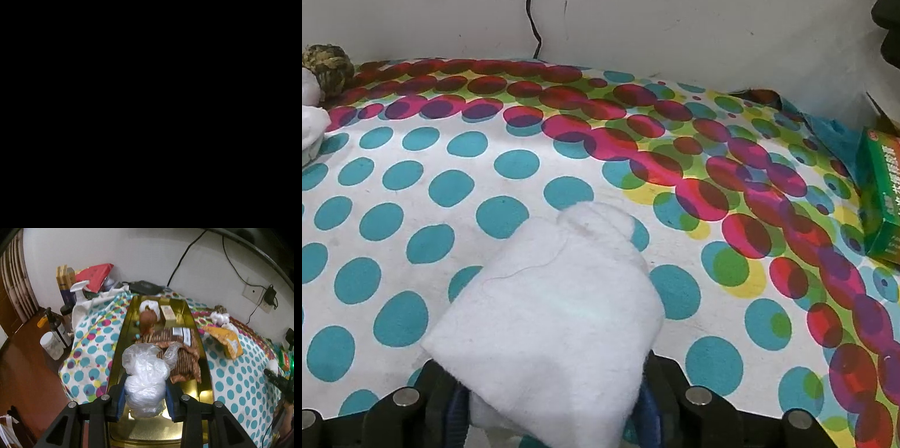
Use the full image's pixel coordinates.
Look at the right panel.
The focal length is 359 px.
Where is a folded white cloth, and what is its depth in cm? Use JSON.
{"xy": [550, 314], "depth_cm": 8.5}
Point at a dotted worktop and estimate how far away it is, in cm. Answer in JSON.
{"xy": [388, 169], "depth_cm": 18.9}
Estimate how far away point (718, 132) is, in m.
0.211
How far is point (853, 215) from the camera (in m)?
0.167
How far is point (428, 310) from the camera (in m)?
0.135
